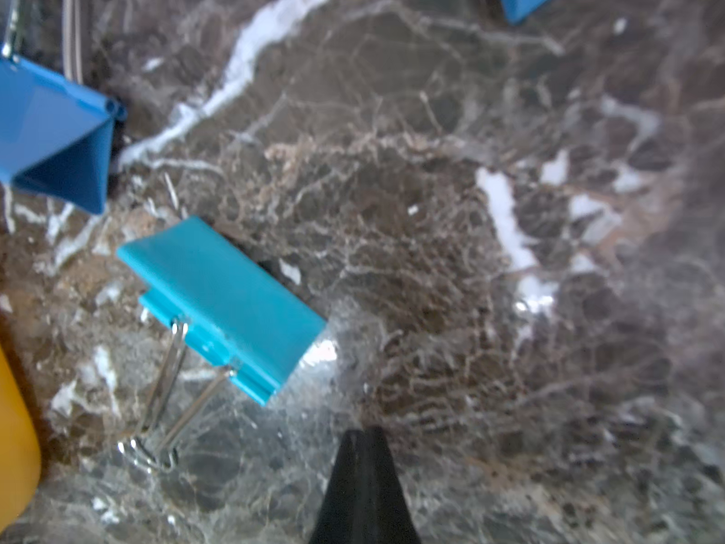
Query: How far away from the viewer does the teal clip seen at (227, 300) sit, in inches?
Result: Around 3.1 inches.
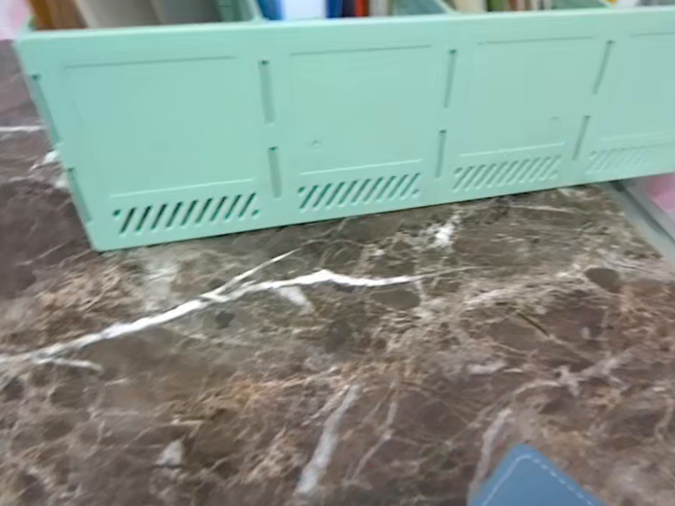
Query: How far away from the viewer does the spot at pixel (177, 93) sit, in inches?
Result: Around 8.4 inches.
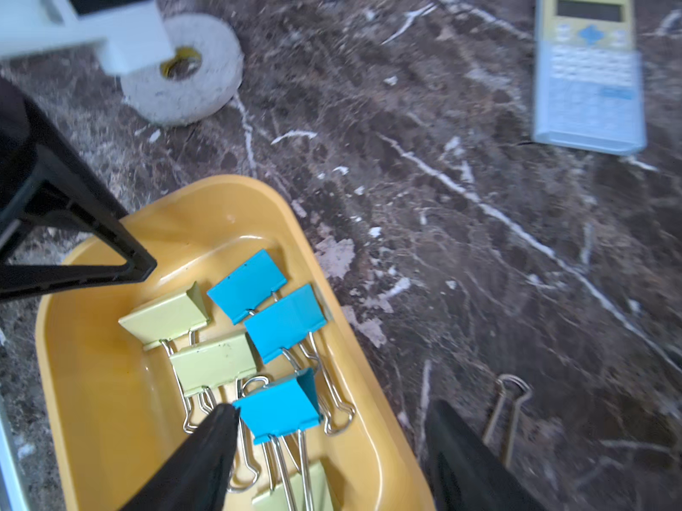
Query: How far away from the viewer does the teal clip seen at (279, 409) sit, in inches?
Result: Around 6.9 inches.
